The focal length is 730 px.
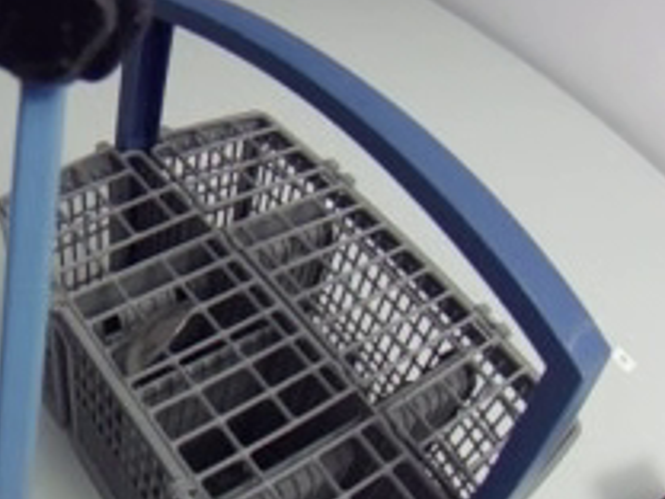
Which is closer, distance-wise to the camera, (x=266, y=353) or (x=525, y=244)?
(x=525, y=244)

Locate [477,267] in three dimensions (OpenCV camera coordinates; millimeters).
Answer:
(38, 4, 183)

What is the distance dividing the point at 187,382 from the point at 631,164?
57.4 cm

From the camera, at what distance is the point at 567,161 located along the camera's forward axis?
0.65 metres

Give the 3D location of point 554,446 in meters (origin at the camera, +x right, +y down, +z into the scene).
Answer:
(0.066, 0.051, 0.195)

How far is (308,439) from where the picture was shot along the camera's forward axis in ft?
0.81

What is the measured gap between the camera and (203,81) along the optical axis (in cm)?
59.8

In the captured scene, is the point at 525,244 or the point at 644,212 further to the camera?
the point at 644,212

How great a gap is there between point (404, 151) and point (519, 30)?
653 mm

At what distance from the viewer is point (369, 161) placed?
56.3 cm

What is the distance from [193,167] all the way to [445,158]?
0.551 feet

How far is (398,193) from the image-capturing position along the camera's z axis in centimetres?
54.3

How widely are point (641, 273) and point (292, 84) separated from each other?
17.34 inches

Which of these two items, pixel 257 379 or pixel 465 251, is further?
pixel 257 379

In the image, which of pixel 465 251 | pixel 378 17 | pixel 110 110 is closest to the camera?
pixel 465 251

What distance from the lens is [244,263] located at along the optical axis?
0.931 ft

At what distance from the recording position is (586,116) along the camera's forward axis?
28.36 inches

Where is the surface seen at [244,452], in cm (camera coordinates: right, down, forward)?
(-2.7, 6.5, 22.9)

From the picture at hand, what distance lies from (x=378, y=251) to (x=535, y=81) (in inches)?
19.87

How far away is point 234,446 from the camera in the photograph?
0.24m

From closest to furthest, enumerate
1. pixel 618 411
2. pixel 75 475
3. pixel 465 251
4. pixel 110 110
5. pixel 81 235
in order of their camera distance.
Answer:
1. pixel 465 251
2. pixel 81 235
3. pixel 75 475
4. pixel 618 411
5. pixel 110 110

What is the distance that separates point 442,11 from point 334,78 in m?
0.66

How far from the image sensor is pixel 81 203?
315mm
